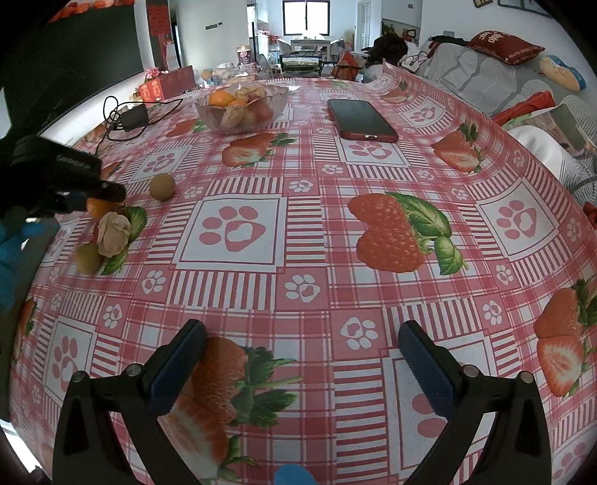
(1) How far away from the viewer does the red-cased phone at x=360, y=119 sit?
A: 26.6 centimetres
B: 16.3 centimetres
Solution: A
(2) distance camera the husked fruit at x=113, y=232
A: 7.9 centimetres
B: 13.6 centimetres
Solution: B
(3) How much is the distance from the bowl at x=241, y=107 to the spot at pixel x=488, y=271?
A: 42.4 centimetres
B: 29.3 centimetres
Solution: B
(4) Guess how far the spot at pixel x=488, y=271 is from the lens.
A: 8.1 centimetres
B: 5.1 centimetres
C: 20.4 centimetres
D: 12.8 centimetres
Solution: D
(5) Who is nearer to the camera, the spot at pixel x=165, y=380 or the bowl at x=241, y=107?
A: the spot at pixel x=165, y=380
B: the bowl at x=241, y=107
Solution: A
(6) Which of these two is further from the camera: the spot at pixel x=337, y=391, the spot at pixel x=435, y=203?
A: the spot at pixel x=337, y=391
B: the spot at pixel x=435, y=203
Solution: B
